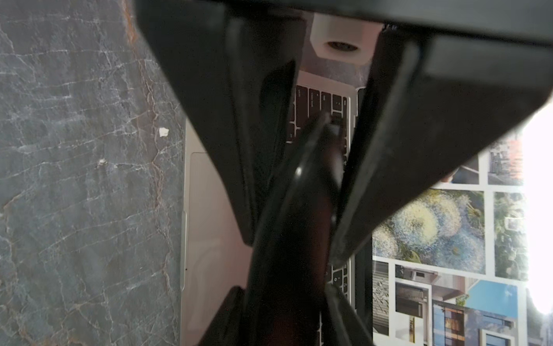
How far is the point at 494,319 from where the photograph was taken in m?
0.269

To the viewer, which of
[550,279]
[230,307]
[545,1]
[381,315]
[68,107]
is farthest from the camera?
[381,315]

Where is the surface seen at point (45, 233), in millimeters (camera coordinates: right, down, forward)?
(-138, 33, 162)

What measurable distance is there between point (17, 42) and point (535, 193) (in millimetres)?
419

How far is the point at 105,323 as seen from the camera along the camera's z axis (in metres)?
0.183

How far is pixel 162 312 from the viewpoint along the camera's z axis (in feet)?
0.669

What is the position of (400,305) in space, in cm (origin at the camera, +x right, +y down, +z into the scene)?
(14.3, 14.1, 31.1)

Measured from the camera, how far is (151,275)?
7.80 inches

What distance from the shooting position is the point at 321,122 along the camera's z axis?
2.94 inches

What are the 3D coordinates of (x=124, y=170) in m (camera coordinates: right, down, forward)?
(-0.105, -0.002, 0.185)

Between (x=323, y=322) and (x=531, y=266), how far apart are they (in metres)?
0.281

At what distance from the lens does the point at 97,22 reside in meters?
0.171

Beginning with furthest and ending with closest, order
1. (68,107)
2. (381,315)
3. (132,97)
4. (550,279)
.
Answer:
(381,315)
(550,279)
(132,97)
(68,107)

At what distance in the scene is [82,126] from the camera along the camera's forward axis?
0.169 meters

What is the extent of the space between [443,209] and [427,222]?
22 millimetres

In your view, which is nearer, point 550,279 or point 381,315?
point 550,279

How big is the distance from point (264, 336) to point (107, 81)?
180 mm

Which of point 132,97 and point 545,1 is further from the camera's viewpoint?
point 132,97

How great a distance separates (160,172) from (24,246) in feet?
0.268

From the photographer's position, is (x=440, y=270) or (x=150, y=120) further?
(x=440, y=270)

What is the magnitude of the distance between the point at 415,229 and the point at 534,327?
124mm

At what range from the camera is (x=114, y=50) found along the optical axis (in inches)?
6.97

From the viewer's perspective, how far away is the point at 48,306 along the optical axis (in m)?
0.165
